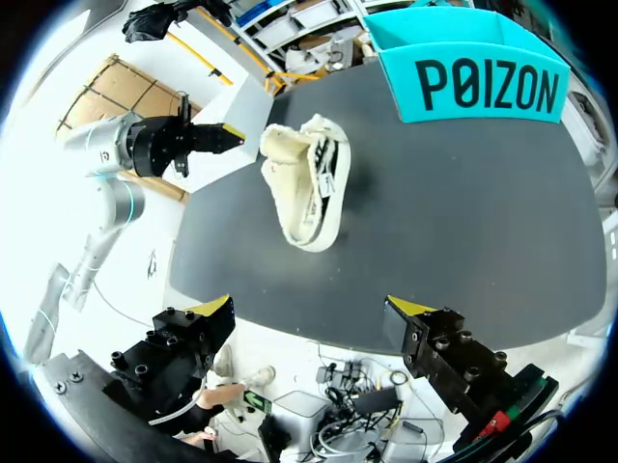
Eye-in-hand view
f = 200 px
In this photo, of pixel (162, 301) and pixel (232, 366), the more distant one is pixel (232, 366).
In the real scene, pixel (202, 352) and pixel (201, 346) are separated by 0.3cm, point to point.
Pixel (138, 181) lies at roughly 100.7cm from the camera.
In this photo, of pixel (317, 385) and pixel (202, 352), the more distant one is pixel (317, 385).
Pixel (201, 346) lies at roughly 6.6cm from the camera.
Pixel (138, 181) and pixel (232, 366) sit about 152.0cm from each other.
